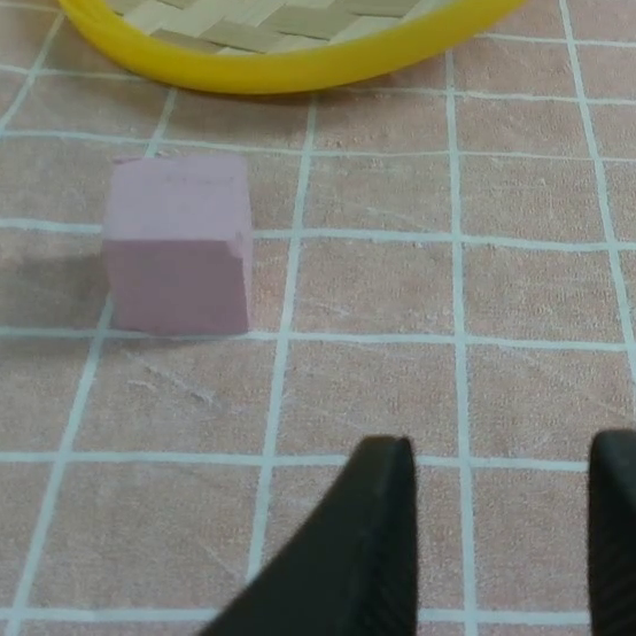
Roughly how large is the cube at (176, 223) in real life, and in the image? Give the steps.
Real size: about 4.7 cm
Endpoints: (176, 157), (176, 334)
Size in pixels = 334 - 157 = 177 px
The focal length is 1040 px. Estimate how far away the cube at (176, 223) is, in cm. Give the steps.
Depth = focal length * real size / size in pixels = 1040 * 4.7 / 177 = 27.6 cm
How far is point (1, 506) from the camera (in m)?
0.237
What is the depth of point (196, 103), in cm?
35.2
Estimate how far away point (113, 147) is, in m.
0.331
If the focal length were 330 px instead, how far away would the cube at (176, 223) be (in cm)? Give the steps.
Depth = focal length * real size / size in pixels = 330 * 4.7 / 177 = 8.8 cm
